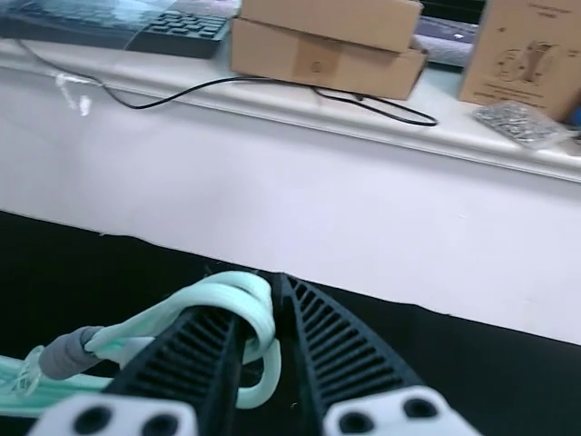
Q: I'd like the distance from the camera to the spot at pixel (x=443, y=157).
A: Approx. 416 millimetres
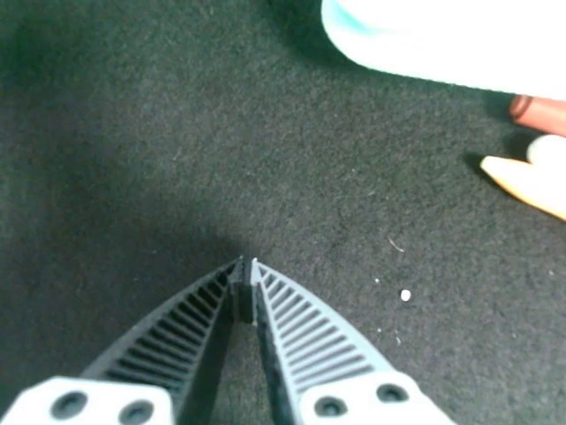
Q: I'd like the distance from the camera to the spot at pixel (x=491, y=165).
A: Approx. 137 millimetres
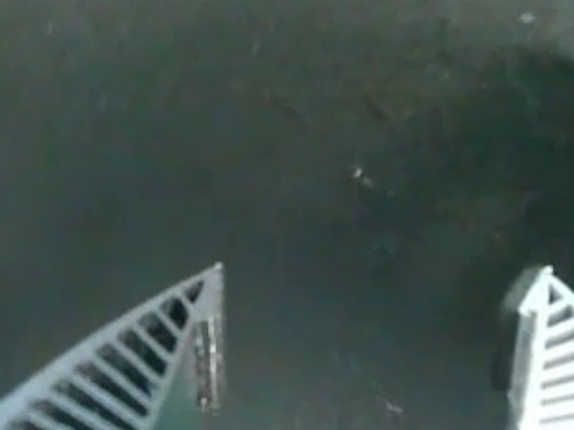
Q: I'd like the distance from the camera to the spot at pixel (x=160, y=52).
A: Approx. 366 millimetres
